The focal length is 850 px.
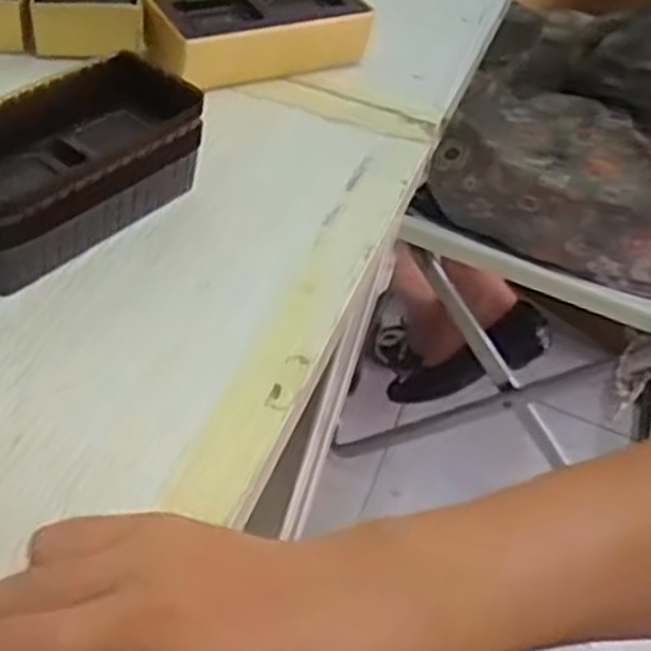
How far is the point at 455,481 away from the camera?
46.84 inches

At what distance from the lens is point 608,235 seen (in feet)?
2.688

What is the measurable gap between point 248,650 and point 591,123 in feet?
2.452

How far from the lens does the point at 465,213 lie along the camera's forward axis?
85.6 cm

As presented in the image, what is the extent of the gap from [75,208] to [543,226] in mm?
605

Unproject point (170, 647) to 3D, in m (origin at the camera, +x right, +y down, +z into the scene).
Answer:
(-0.034, 0.069, 0.185)

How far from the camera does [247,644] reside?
0.642ft

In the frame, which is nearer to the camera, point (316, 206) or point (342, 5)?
point (316, 206)

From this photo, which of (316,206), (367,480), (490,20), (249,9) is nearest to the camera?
(316,206)

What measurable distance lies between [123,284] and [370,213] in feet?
0.395

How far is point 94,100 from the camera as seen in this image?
358 millimetres

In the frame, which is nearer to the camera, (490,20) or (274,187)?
(274,187)

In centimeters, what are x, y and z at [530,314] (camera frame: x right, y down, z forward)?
(25.5, -1.6, 112.3)

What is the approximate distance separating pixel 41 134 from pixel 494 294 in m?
0.843

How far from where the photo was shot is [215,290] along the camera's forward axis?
344 mm

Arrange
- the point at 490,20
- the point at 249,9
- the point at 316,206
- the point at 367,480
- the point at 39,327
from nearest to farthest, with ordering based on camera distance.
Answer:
the point at 39,327 → the point at 316,206 → the point at 249,9 → the point at 490,20 → the point at 367,480

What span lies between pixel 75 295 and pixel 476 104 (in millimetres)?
611

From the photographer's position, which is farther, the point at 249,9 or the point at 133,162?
the point at 249,9

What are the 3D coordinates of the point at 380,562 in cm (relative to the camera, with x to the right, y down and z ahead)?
(1.4, 6.3, 23.7)

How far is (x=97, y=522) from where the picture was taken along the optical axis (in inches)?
8.71

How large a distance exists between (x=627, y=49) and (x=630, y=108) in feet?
0.241

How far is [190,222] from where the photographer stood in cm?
36.7

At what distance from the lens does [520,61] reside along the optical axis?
2.921ft
